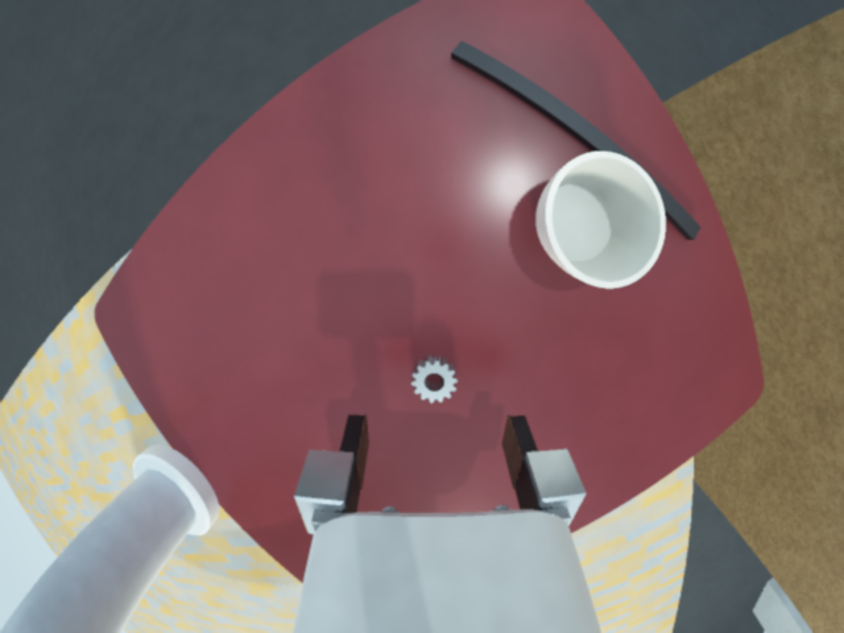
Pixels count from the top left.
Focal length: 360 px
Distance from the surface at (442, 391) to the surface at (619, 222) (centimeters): 13.4
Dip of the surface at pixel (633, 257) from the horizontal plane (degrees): 84
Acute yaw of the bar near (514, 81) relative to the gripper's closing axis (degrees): 32
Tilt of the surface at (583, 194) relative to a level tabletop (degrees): 1
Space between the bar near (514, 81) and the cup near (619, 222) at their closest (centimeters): 1.5
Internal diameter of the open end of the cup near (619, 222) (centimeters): 5.5
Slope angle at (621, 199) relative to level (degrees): 79
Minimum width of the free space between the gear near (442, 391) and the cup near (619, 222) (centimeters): 7.7
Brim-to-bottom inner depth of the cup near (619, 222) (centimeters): 4.2
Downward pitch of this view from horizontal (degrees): 77
